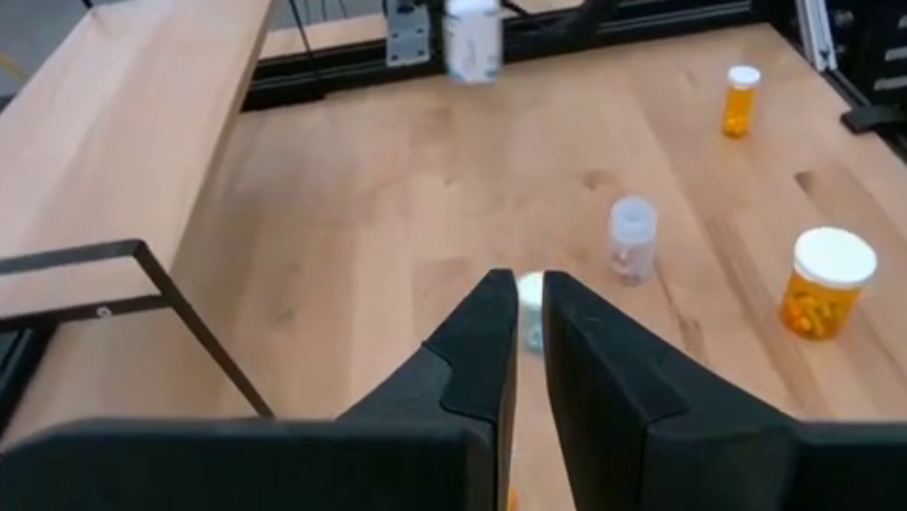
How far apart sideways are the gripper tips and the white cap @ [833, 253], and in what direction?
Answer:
Right 0.21 meters.
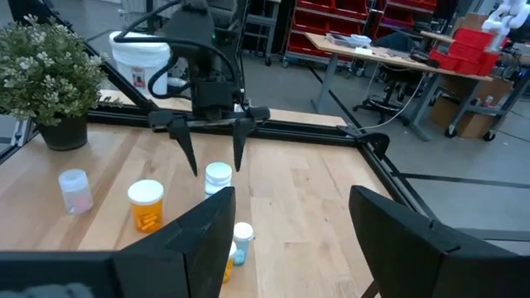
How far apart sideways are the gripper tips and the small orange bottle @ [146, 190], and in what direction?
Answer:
Left 0.17 meters.
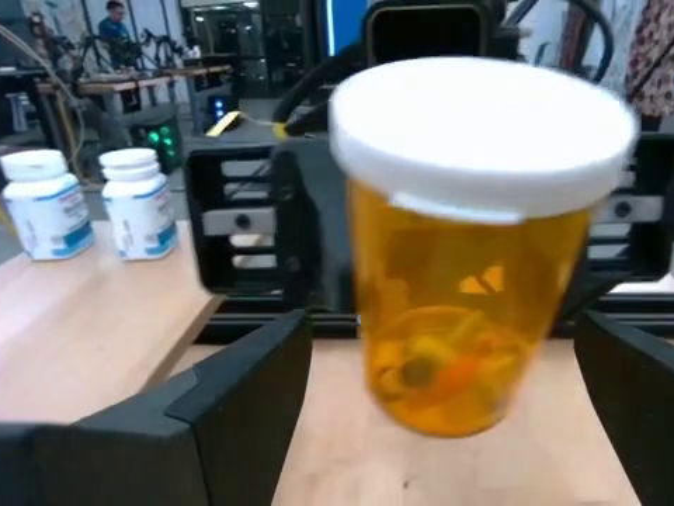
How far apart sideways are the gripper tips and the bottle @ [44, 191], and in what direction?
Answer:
Left 0.29 meters.
